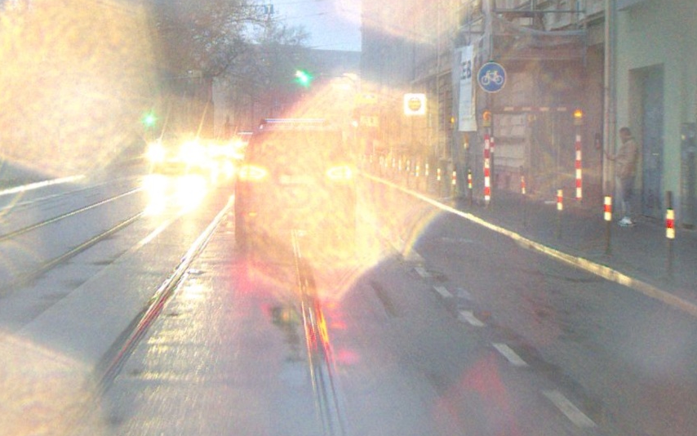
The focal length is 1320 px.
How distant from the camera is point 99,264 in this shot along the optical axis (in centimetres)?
1573

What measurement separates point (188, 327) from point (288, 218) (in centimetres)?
803

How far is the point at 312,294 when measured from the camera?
745 inches

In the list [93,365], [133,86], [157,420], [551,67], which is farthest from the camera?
[133,86]

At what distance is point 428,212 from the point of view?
2784 centimetres

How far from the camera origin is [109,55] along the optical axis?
6018 cm

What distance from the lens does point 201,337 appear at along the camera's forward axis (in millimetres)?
10244

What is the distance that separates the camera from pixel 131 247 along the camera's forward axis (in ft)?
59.8

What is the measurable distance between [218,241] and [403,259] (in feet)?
8.86

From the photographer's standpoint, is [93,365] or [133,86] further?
[133,86]

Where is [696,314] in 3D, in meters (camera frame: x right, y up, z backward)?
(3.22, -0.85, -12.39)

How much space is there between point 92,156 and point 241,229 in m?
42.7

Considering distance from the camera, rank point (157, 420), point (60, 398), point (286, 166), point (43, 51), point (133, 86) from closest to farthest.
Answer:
point (157, 420)
point (60, 398)
point (286, 166)
point (43, 51)
point (133, 86)

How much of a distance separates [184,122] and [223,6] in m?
26.3

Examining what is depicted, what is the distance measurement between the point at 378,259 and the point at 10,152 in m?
57.7

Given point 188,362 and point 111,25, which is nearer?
point 188,362

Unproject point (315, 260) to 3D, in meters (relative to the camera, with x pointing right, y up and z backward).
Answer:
(-0.48, -0.56, -18.84)

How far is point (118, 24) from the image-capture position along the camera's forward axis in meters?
60.1

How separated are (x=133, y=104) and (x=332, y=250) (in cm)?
5635

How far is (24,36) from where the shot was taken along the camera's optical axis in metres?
57.3

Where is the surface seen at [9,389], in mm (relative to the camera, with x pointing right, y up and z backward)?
(-2058, -990, -7998)

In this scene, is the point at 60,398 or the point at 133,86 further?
the point at 133,86

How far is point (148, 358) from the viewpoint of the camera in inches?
374
